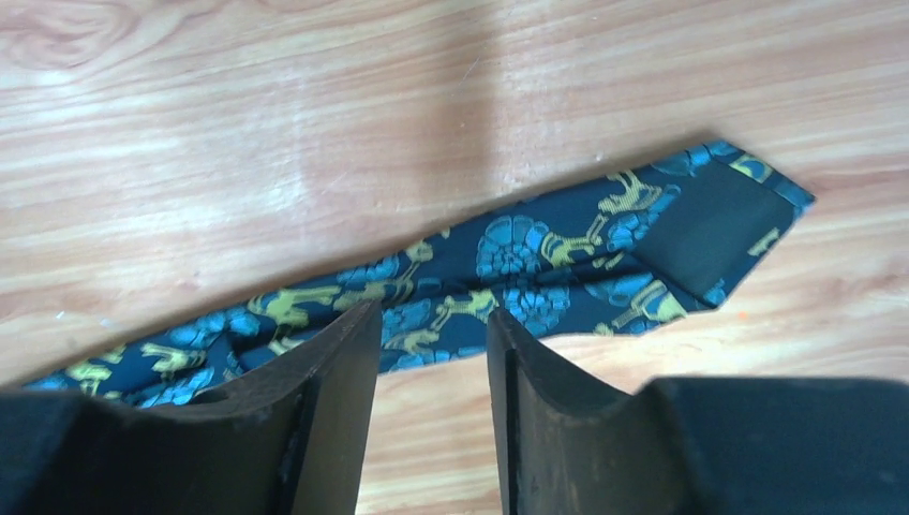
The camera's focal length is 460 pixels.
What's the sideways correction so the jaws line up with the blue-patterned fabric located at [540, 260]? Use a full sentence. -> For the fingers to line up with the blue-patterned fabric located at [540, 260], the hand should shift 43 mm right.
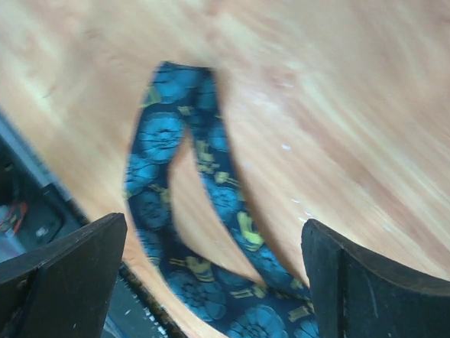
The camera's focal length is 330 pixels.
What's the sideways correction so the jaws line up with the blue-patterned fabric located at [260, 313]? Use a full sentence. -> For the fingers to line up with the blue-patterned fabric located at [260, 313], the hand should shift 38 mm right.
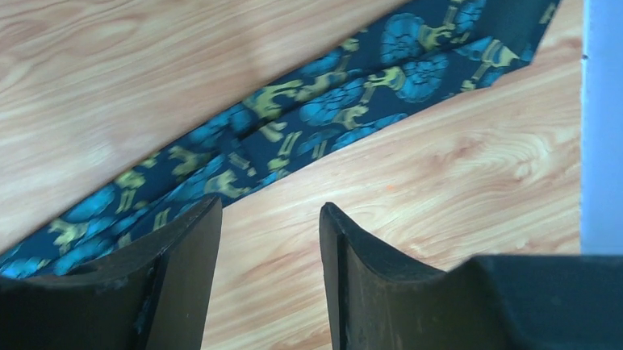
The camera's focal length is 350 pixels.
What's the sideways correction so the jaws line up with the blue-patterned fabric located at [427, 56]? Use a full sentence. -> For the fingers to line up with the blue-patterned fabric located at [427, 56], the hand should shift 101 mm right.
